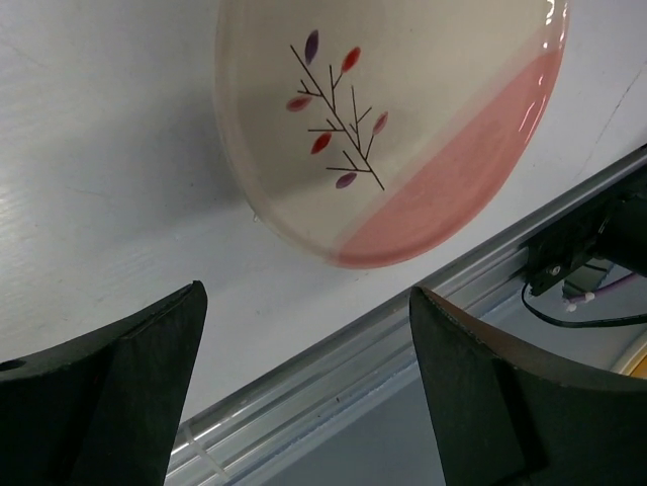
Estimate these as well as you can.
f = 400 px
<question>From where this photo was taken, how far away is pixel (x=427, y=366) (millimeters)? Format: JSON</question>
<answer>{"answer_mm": 125}</answer>
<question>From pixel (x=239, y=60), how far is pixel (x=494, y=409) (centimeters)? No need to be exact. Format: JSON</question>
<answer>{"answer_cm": 16}</answer>
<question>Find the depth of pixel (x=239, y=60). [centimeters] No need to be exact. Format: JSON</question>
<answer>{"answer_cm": 17}</answer>
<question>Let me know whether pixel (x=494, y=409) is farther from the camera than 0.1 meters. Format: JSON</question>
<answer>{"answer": false}</answer>
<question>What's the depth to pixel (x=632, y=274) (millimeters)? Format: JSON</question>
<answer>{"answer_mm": 479}</answer>
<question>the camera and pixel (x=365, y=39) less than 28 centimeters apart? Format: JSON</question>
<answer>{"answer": true}</answer>
